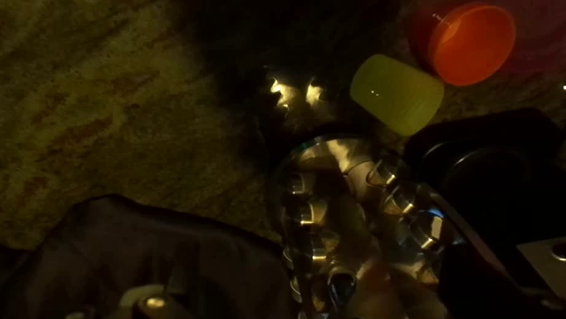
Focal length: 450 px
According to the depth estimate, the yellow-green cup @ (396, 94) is 51.7 centimeters from the camera.
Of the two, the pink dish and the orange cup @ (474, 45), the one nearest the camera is the orange cup.
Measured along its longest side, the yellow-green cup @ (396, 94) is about 10.2 centimeters.
